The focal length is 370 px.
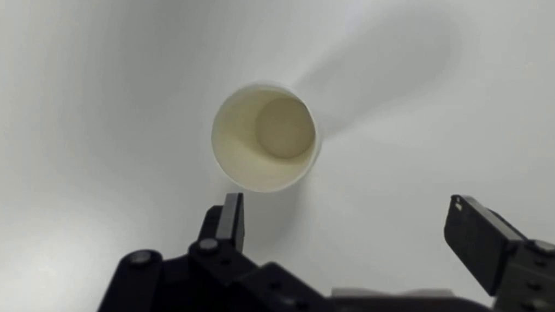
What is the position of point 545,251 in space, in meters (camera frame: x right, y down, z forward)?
(0.080, 0.029, 0.113)

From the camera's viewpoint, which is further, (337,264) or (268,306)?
(337,264)

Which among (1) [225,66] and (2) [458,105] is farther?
(1) [225,66]

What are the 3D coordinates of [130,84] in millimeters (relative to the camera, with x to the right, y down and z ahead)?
(-152, -73, 382)

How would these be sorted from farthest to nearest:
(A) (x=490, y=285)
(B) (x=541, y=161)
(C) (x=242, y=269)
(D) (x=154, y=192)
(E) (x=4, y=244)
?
1. (E) (x=4, y=244)
2. (D) (x=154, y=192)
3. (B) (x=541, y=161)
4. (A) (x=490, y=285)
5. (C) (x=242, y=269)

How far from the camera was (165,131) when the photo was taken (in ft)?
1.253

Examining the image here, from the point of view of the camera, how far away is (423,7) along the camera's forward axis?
0.318 meters

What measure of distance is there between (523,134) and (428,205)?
0.097 m

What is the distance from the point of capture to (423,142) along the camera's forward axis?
335 mm

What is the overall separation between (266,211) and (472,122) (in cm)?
20.4

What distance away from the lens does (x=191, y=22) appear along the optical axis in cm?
35.9

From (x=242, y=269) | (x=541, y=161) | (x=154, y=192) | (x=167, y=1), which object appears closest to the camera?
(x=242, y=269)

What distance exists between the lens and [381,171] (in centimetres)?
34.6

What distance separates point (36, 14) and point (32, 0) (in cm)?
1.4

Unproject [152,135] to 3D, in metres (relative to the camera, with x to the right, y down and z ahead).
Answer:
(-0.130, -0.022, 0.386)

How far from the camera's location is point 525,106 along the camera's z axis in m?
0.315

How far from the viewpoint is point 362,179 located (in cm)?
35.1

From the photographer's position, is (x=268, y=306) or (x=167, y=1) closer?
(x=268, y=306)

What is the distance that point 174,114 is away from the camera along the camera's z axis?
377mm

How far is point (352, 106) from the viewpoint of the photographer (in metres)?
0.342

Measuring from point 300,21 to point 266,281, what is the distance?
293mm

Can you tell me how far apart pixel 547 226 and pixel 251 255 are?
26.9cm

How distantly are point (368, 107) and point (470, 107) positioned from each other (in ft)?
0.278
